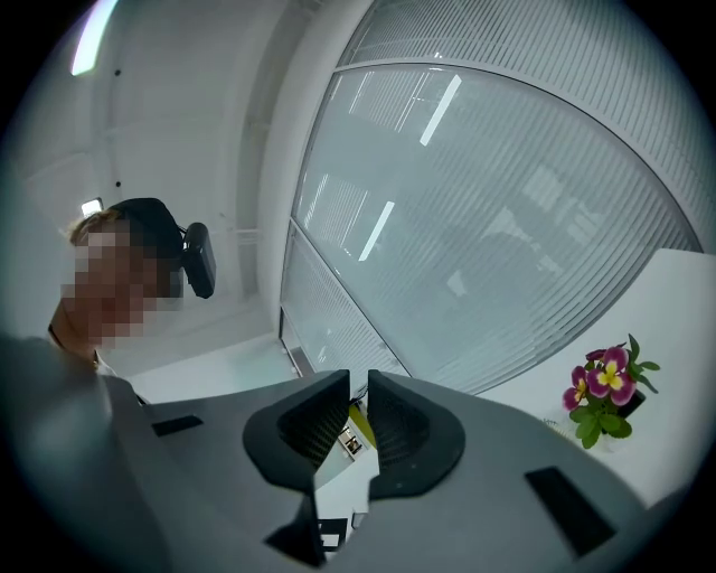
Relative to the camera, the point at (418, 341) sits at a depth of 63.4 centimeters.
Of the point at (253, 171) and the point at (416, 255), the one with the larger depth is the point at (253, 171).
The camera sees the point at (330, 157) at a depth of 77.5 centimeters.
